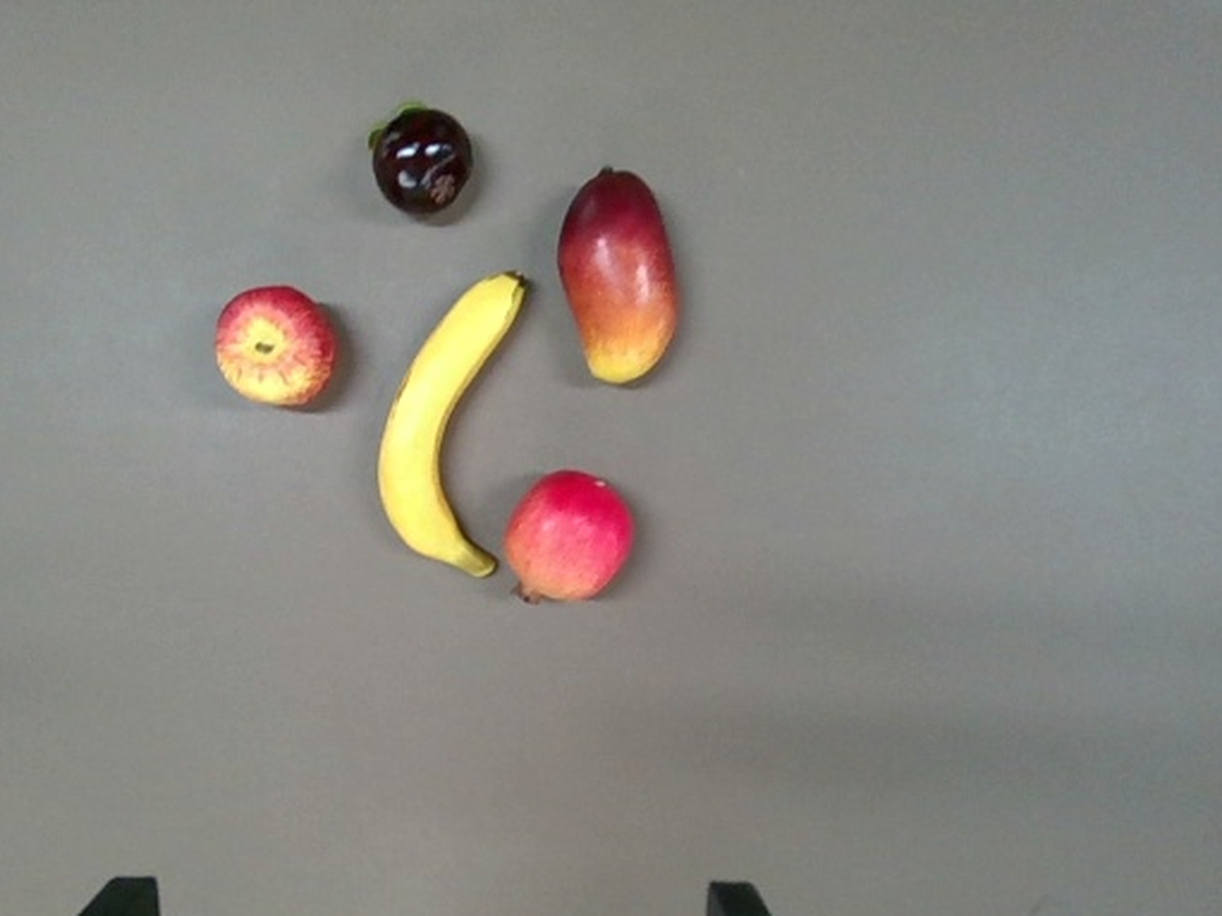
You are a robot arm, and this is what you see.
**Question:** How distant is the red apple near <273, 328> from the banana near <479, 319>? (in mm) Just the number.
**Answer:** 123

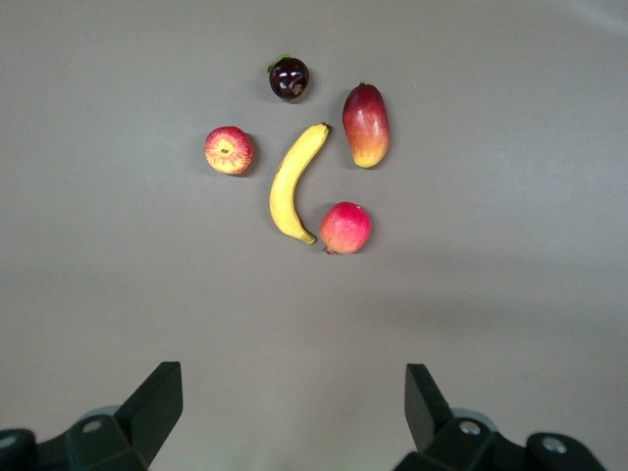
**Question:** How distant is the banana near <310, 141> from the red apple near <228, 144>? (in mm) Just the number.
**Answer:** 124

